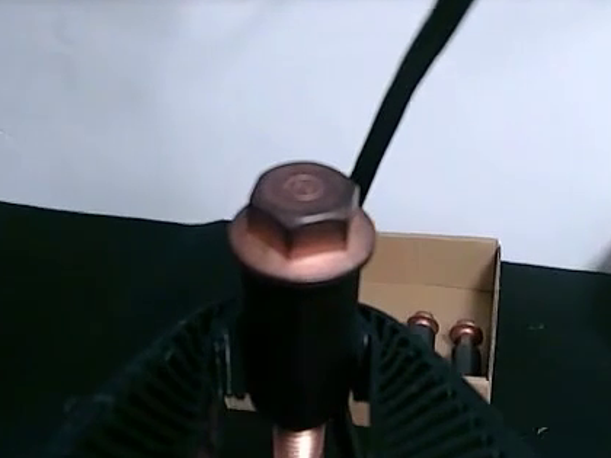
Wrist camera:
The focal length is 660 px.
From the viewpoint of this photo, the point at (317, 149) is 0.60 metres away.
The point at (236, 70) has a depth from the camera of 0.59 metres.
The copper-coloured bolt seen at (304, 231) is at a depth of 0.11 metres.
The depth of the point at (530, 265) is 0.56 metres.
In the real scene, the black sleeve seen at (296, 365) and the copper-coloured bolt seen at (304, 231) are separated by 0.03 metres, point to point.
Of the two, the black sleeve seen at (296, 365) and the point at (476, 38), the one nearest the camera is the black sleeve seen at (296, 365).
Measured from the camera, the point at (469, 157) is 0.54 metres away.
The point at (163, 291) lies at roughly 0.60 metres from the camera.
